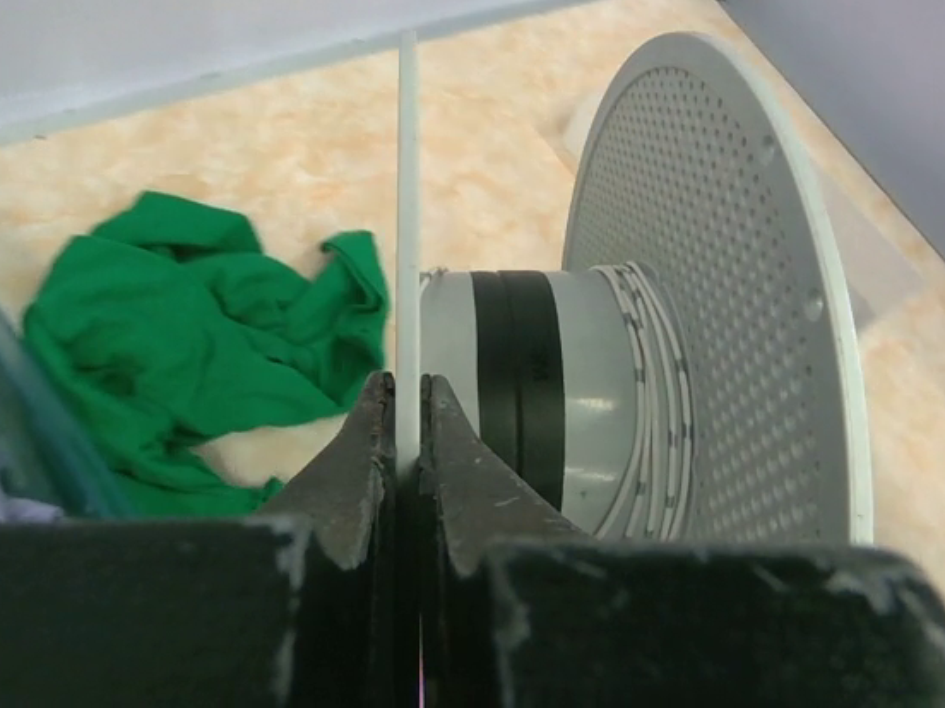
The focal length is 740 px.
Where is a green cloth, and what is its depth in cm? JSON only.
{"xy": [194, 348], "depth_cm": 45.0}
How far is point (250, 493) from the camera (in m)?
0.452
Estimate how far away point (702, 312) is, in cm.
15.0
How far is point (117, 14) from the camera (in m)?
0.544
